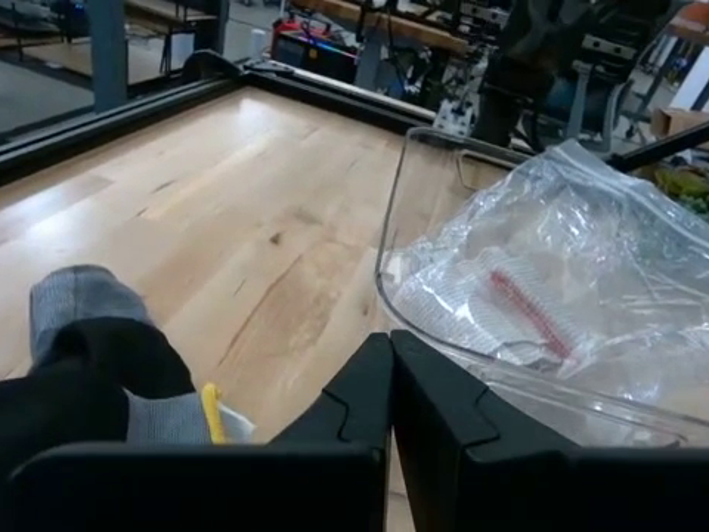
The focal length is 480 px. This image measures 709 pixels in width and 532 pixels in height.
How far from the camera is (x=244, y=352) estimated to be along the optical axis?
0.943 feet

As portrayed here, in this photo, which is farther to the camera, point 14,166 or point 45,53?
point 45,53

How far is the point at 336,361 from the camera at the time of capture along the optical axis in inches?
11.81

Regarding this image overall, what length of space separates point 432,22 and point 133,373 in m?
2.231

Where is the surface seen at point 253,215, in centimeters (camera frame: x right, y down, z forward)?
(-8.9, -4.5, 41.9)

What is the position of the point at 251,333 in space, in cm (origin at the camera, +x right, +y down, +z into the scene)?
(-6.5, 4.3, 30.2)

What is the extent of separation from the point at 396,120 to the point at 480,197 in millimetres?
393

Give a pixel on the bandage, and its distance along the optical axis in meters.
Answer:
(510, 297), 0.278 meters

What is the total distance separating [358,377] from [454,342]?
18.7cm

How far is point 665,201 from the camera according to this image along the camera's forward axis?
28.3 centimetres

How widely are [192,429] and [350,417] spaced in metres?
0.160

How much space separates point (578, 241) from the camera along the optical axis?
29.4 centimetres

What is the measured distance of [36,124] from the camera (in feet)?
7.262

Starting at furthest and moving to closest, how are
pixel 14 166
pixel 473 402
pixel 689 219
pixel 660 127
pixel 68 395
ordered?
1. pixel 660 127
2. pixel 14 166
3. pixel 689 219
4. pixel 68 395
5. pixel 473 402

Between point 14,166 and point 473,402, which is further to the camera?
point 14,166

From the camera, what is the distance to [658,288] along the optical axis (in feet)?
0.840

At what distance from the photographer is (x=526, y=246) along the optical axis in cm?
30.5

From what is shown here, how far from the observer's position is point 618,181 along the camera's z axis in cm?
30.4
